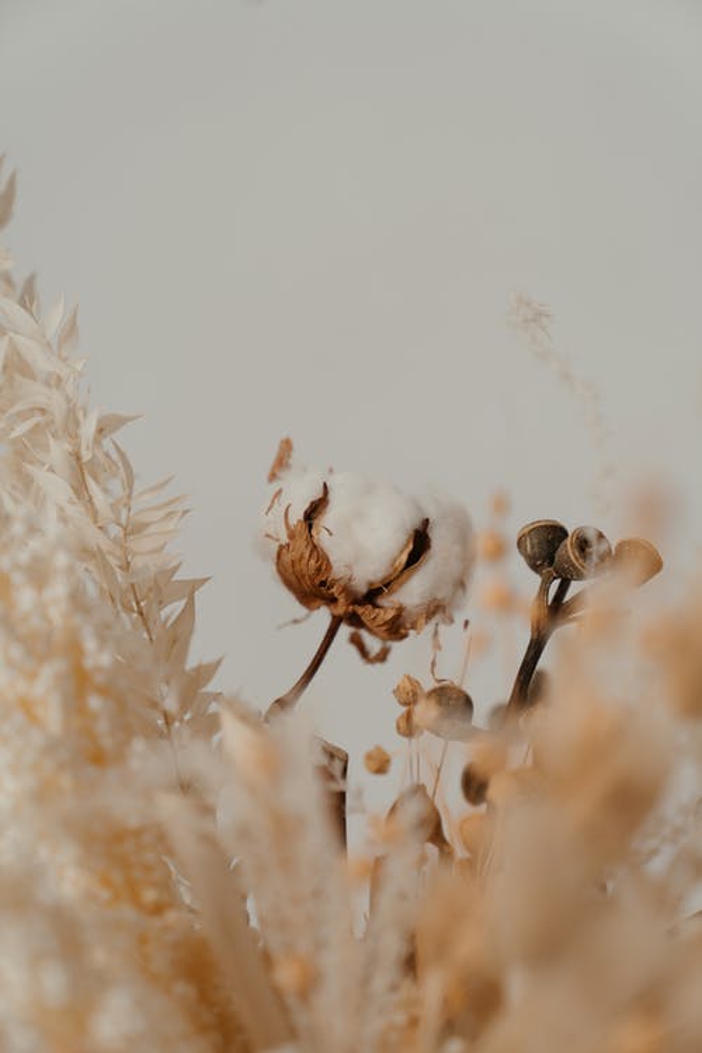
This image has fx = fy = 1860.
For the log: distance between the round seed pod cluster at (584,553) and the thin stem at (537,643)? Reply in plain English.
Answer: Measured point to point, the round seed pod cluster at (584,553) and the thin stem at (537,643) are 1.3 inches apart.
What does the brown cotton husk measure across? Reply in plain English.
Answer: The estimated width of the brown cotton husk is 2.2 inches.
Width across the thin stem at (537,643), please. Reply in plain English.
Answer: The thin stem at (537,643) is roughly 0.2 inches across.
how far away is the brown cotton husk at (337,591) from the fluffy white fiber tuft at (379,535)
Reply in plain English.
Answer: The vector from the fluffy white fiber tuft at (379,535) to the brown cotton husk at (337,591) has a length of 1.0 inches.
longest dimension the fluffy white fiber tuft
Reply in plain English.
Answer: The length of the fluffy white fiber tuft is about 2.8 inches.
